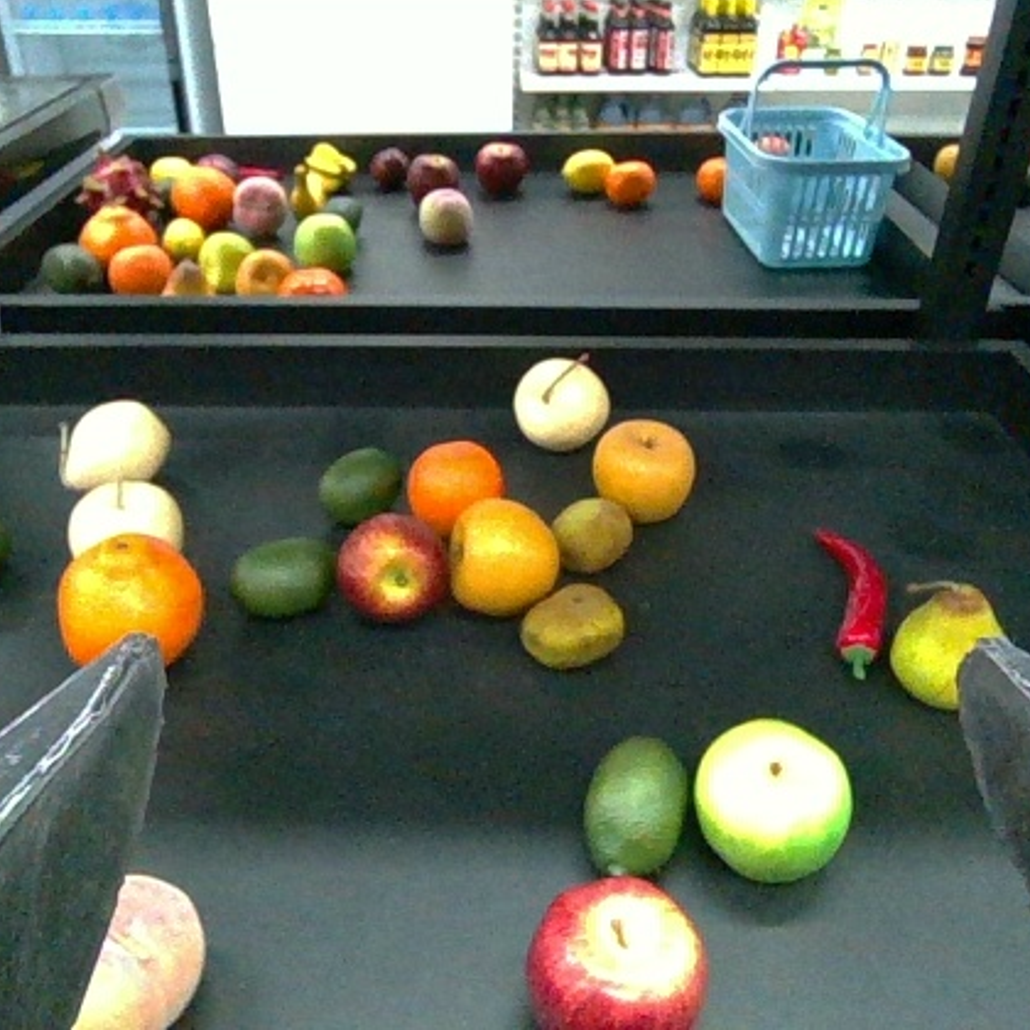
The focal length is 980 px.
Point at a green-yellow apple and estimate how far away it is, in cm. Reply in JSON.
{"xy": [773, 798], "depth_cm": 51.6}
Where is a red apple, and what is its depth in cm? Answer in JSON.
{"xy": [616, 957], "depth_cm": 43.6}
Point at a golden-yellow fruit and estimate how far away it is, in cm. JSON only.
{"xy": [503, 555], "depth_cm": 69.8}
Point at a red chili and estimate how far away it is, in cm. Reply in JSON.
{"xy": [859, 587], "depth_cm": 72.1}
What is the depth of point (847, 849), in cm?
55.5
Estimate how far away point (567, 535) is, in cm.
76.3
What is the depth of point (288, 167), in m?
1.749
